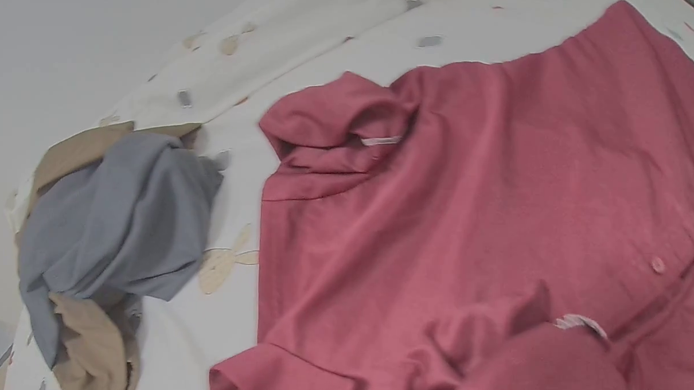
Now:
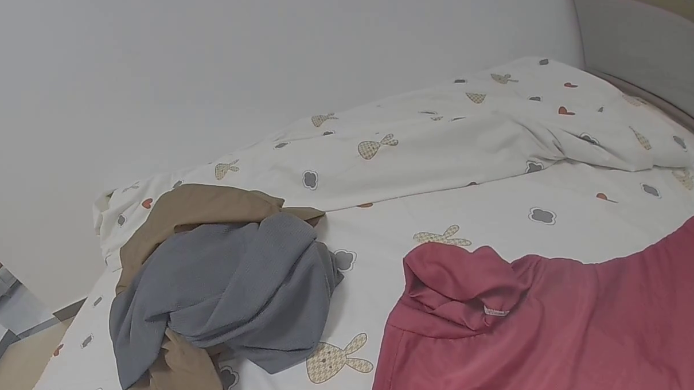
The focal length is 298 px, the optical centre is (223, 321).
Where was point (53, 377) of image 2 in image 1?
[11, 385]
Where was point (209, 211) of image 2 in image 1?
[66, 163]
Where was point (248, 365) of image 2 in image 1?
[146, 301]
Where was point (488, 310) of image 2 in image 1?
[369, 140]
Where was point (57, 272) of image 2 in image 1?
[3, 288]
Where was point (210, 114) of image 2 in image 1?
[81, 76]
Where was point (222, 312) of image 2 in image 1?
[86, 254]
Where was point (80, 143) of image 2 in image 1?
out of view
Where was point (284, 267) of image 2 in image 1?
[136, 184]
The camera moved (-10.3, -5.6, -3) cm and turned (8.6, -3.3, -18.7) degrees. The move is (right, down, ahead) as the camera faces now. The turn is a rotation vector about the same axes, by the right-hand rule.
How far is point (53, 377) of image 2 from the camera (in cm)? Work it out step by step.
Same point in image 1: (11, 385)
Lens distortion: too large to triangulate
Estimated depth ≈ 67.8 cm
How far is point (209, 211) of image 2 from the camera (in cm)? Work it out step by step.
Same point in image 1: (66, 163)
Lens distortion: too large to triangulate
Estimated depth ≈ 43.2 cm
